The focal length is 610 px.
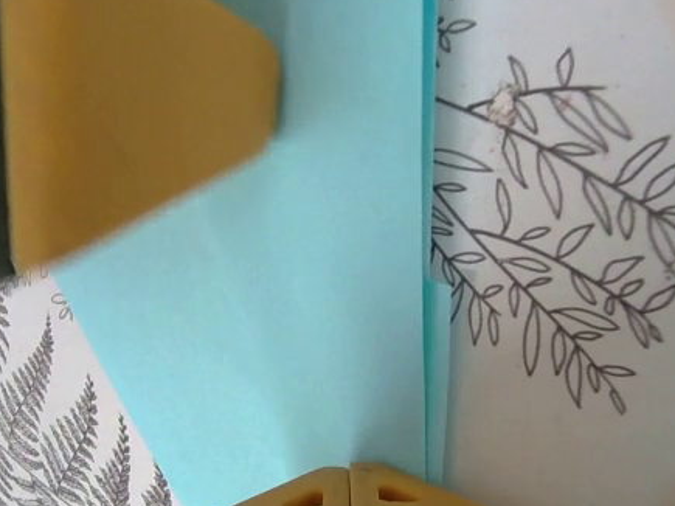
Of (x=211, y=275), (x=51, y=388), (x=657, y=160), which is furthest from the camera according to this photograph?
(x=51, y=388)

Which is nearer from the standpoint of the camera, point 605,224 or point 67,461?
point 605,224

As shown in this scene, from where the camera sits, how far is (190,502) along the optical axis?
0.121 meters

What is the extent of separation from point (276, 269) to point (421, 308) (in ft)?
0.081

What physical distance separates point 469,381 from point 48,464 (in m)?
0.128

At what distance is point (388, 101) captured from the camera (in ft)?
0.248

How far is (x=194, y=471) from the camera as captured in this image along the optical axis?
0.385 feet

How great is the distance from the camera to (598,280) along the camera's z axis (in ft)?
0.217

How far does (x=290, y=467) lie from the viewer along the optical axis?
10.1 cm

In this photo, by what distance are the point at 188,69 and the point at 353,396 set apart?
0.162ft

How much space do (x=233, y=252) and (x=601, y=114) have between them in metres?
0.058

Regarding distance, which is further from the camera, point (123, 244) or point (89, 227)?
point (123, 244)

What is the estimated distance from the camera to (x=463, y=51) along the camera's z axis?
0.071 metres

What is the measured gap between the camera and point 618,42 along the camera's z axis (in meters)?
0.061

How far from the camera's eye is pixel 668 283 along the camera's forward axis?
6.2cm

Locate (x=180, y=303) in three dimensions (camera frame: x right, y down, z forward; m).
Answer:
(-0.028, 0.009, 0.108)

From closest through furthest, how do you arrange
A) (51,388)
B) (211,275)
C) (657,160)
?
1. (657,160)
2. (211,275)
3. (51,388)

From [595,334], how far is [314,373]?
1.65 inches

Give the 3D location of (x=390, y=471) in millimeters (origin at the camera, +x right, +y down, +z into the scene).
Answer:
(8, 32, 88)

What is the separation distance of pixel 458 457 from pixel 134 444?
7.9cm

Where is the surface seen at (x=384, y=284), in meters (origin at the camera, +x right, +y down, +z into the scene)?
(0.006, 0.004, 0.081)

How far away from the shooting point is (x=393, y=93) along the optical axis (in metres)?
0.075
